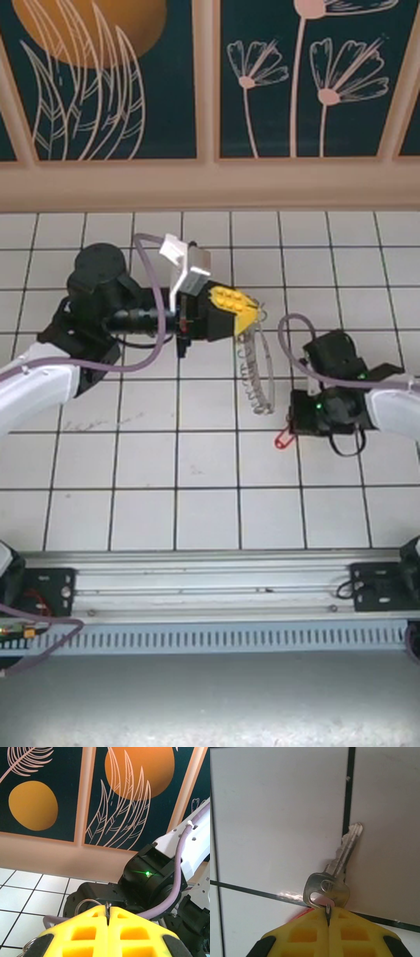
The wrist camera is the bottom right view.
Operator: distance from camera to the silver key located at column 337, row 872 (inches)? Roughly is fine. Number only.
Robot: 4
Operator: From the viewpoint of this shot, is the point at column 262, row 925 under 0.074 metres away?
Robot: no
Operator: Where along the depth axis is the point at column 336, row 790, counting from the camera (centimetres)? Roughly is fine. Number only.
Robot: 9
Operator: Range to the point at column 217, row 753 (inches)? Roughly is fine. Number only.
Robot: 5
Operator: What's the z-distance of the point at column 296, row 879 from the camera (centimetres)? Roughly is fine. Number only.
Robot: 11
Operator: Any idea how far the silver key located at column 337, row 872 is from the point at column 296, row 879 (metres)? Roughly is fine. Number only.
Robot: 0.03
